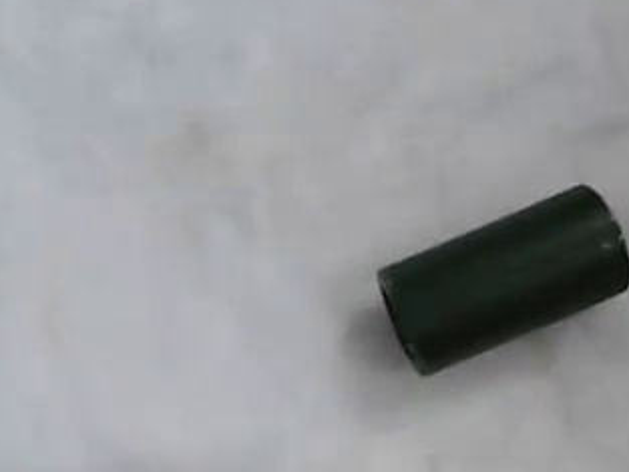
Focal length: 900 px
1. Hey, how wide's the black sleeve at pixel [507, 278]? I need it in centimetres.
1.7
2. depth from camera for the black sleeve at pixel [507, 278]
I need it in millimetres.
133
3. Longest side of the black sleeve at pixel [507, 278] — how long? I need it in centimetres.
3.6
